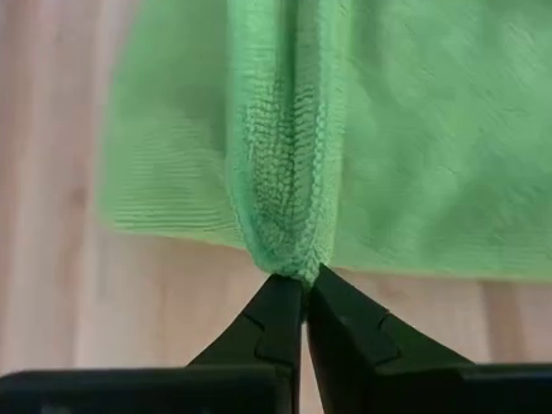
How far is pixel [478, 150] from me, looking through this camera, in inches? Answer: 6.1 inches.
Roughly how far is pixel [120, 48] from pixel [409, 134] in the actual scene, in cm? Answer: 15.8 centimeters.
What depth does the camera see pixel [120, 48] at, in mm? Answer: 219 millimeters.
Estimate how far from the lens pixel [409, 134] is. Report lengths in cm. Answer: 16.4 centimeters.
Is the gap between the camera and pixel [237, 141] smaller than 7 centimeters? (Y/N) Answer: N.
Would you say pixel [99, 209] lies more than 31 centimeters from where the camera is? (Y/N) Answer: N.
